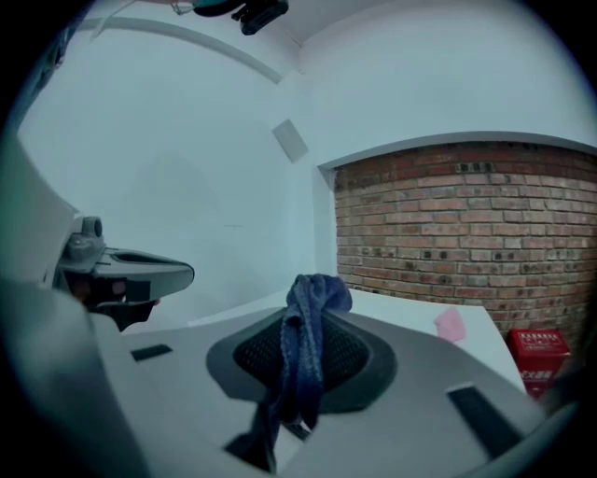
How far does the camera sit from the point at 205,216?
476mm

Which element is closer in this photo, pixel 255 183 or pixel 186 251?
pixel 186 251

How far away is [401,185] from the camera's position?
618 millimetres

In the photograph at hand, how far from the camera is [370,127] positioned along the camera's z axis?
543mm

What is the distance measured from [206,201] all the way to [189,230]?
0.424 feet

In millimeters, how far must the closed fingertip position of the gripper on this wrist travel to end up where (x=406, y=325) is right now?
410

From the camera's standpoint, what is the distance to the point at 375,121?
52.3 centimetres

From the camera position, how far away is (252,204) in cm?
63.1

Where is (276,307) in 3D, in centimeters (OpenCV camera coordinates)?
(-10.1, 25.1, 47.8)

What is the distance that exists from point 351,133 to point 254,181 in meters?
0.56

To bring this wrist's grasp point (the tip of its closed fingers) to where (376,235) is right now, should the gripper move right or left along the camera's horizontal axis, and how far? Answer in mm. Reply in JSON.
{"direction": "right", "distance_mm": 403}

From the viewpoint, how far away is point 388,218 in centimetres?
67.7

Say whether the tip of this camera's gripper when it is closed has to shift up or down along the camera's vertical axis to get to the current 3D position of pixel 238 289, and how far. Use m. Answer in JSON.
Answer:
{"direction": "down", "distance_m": 0.173}

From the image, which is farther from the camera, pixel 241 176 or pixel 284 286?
pixel 284 286

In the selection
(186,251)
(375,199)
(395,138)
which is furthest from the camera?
(375,199)

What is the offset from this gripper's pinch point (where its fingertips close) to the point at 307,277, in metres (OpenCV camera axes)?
(0.010, -0.020, 0.011)

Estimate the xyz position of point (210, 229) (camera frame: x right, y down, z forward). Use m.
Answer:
(-0.367, -0.037, 0.490)

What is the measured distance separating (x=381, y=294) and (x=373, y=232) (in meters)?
0.35

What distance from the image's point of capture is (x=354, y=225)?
0.80m

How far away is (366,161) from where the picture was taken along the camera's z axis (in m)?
0.73

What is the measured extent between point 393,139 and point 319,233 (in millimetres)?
599

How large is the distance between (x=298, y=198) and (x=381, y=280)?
0.66 m

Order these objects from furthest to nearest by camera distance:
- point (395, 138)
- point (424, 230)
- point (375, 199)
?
1. point (375, 199)
2. point (424, 230)
3. point (395, 138)

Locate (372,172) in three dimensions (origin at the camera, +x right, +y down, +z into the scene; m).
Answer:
(0.388, -0.378, 0.711)

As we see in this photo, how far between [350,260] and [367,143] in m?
0.65

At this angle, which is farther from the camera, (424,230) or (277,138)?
(277,138)

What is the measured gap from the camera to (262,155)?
0.67m
